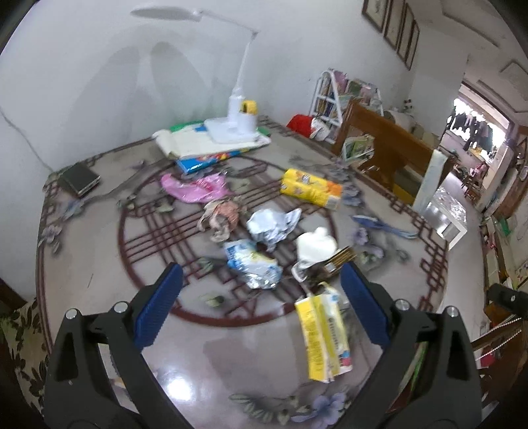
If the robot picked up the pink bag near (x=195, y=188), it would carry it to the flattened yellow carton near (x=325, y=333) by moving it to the right in the frame.
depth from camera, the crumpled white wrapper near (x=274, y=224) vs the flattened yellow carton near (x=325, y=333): farther
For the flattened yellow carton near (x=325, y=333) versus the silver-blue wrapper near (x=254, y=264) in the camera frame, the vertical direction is down.
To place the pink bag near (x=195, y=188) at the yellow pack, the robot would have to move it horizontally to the right in the image.
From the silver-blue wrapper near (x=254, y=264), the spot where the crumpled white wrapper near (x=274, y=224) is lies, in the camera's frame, 1 in right, 2 in up and 1 in forward.
